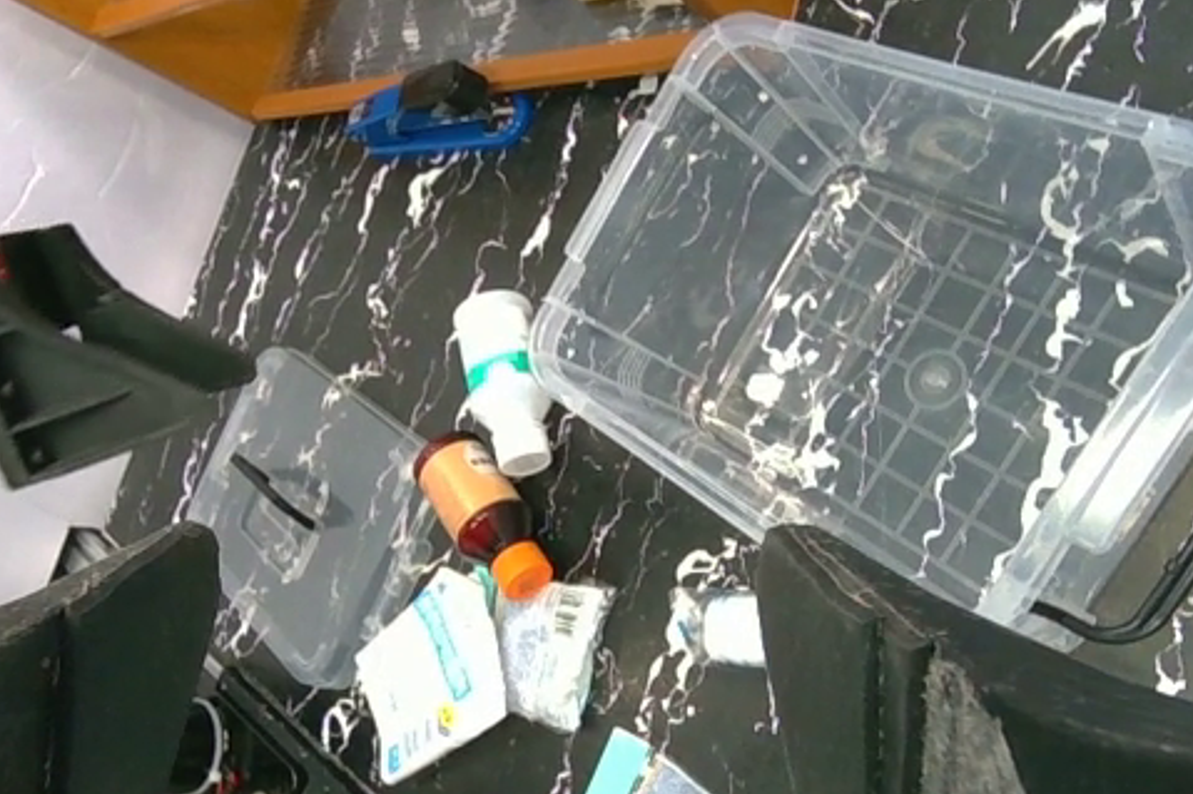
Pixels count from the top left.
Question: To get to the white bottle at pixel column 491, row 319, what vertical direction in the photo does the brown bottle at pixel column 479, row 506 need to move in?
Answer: up

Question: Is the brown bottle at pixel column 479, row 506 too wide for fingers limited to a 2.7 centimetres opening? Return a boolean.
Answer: true

